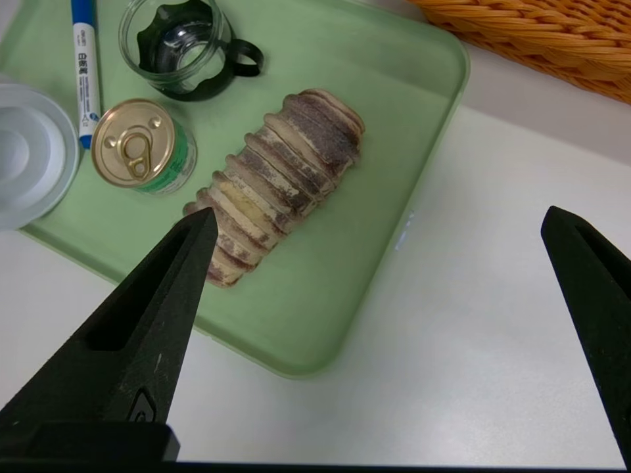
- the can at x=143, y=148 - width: 7.4 cm
